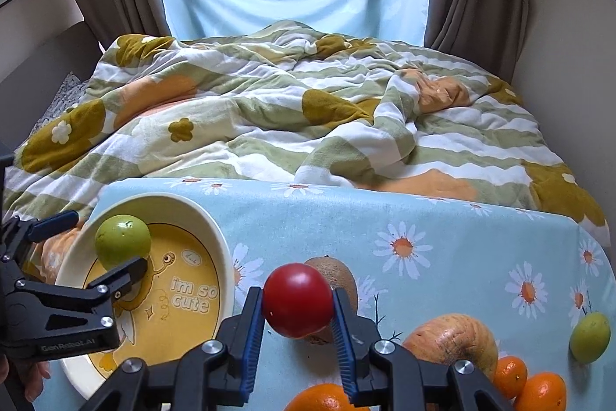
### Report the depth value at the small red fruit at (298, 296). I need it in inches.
4.2 in.

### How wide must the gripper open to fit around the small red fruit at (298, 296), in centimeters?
3.0 cm.

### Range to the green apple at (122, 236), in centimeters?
18.8 cm.

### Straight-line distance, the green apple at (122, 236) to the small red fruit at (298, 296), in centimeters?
16.6 cm.

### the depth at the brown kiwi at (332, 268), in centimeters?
18.6 cm.

